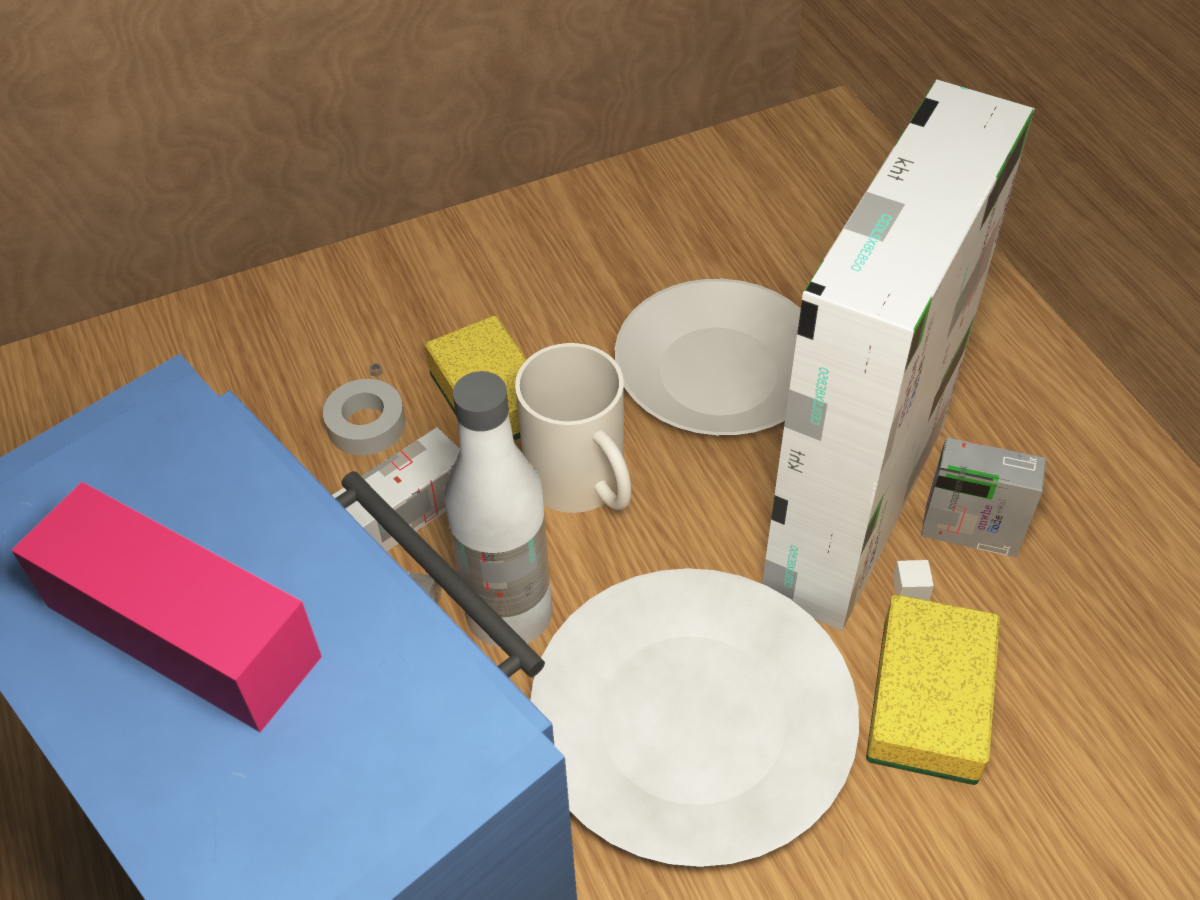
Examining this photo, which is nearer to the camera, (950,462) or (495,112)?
(950,462)

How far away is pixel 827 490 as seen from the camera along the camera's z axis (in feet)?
2.683

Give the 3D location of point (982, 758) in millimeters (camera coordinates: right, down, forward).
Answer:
(232, 187, 826)

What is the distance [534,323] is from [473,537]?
32.6 cm

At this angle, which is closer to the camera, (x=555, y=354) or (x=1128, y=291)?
(x=555, y=354)

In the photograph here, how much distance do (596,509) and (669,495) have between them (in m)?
0.055

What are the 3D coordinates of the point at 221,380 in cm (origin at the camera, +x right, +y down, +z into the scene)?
(-29.8, -5.5, 107.2)

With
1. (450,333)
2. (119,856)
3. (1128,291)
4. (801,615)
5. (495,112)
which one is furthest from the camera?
(1128,291)

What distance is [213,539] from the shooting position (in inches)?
25.09

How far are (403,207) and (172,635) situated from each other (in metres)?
0.824

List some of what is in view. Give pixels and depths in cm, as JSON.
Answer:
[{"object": "block", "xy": [913, 579], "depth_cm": 92.2}, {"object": "mug", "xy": [574, 445], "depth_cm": 92.6}]

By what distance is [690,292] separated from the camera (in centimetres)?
109.5

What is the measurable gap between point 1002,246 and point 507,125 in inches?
45.88

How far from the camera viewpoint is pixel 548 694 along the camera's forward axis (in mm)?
879

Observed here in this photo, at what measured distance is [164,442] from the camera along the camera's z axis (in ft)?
2.212

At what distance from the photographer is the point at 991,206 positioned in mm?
786

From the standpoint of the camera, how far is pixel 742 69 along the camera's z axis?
4.498 ft

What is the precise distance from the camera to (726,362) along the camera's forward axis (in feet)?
3.508
